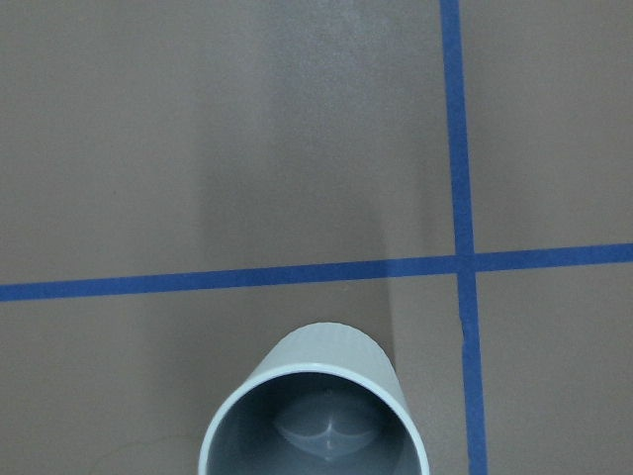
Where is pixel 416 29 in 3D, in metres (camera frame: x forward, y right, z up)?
(0.257, 0.057, 0.117)

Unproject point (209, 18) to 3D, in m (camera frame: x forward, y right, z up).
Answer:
(0.268, -0.063, 0.128)

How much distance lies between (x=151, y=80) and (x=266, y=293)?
14.4cm

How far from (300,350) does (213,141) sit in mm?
139

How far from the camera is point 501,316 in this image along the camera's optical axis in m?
0.255

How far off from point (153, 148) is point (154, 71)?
0.150 ft

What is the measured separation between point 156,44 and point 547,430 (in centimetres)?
31.7

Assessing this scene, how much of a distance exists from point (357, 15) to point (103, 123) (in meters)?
0.163

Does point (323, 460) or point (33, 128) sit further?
point (33, 128)

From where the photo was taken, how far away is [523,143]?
0.253 metres

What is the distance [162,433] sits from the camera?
0.900ft

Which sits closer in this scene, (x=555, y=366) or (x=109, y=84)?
(x=555, y=366)

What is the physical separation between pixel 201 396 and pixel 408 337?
128mm

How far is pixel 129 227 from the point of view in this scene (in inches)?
10.78

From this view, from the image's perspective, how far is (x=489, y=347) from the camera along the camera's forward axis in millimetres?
257

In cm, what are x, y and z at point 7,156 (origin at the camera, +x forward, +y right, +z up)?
(28.0, -19.1, 4.9)

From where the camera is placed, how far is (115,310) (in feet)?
0.904

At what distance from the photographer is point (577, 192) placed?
0.822 feet

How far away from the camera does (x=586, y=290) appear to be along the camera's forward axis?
25.1cm

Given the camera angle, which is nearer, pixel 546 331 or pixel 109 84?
pixel 546 331

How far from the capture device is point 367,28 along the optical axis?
0.853ft
